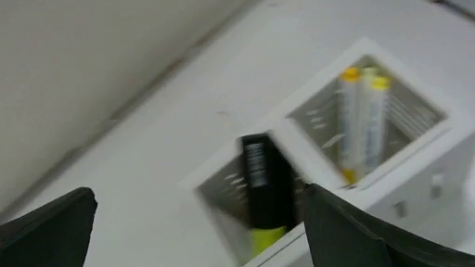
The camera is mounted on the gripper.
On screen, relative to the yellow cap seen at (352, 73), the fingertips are lower.
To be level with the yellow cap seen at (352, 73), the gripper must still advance 13.1 cm.
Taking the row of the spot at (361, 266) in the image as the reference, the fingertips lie above it.
